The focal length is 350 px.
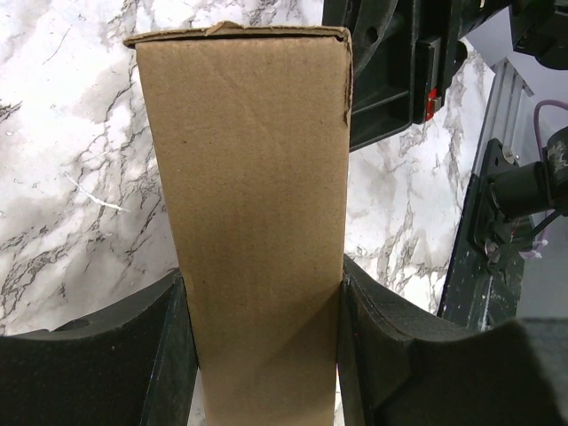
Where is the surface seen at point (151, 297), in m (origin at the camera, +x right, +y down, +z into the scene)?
(-0.037, 0.022, 0.093)

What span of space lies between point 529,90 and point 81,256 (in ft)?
2.473

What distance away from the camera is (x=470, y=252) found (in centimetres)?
41.6

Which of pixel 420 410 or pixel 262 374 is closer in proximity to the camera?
pixel 420 410

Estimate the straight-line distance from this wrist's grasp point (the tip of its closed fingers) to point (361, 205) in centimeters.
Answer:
20.7

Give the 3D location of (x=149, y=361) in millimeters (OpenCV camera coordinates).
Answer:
(-31, 33, 78)

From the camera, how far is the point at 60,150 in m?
0.212

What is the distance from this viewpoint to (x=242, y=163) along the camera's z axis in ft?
0.292

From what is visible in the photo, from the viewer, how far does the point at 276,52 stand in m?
0.079

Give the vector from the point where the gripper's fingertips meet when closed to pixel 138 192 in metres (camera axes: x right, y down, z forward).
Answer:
(-0.092, -0.035, 0.081)

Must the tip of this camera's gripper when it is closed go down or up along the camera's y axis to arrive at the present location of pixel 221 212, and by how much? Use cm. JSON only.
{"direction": "up", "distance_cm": 2.0}

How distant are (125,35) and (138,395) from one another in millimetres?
264

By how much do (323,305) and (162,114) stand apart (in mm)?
73

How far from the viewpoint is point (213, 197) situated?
0.092 m

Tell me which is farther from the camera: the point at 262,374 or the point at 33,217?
the point at 33,217

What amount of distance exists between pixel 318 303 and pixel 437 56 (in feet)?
0.524

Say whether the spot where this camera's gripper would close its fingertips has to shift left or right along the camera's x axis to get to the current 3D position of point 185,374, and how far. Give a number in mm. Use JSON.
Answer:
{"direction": "left", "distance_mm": 24}

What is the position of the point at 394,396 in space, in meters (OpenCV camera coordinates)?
(0.019, 0.032, 0.062)

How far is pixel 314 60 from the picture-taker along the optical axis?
0.080 m

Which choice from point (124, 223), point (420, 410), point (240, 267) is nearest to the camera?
point (420, 410)

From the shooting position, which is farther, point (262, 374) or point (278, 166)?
point (262, 374)

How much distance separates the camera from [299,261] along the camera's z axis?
103 millimetres

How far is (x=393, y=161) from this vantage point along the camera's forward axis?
0.381m

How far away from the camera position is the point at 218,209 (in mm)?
94

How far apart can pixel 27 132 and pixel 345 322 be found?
0.215 m

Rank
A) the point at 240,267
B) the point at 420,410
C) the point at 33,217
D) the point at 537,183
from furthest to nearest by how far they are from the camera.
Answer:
the point at 537,183 > the point at 33,217 > the point at 240,267 > the point at 420,410

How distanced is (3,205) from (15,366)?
7.54 inches
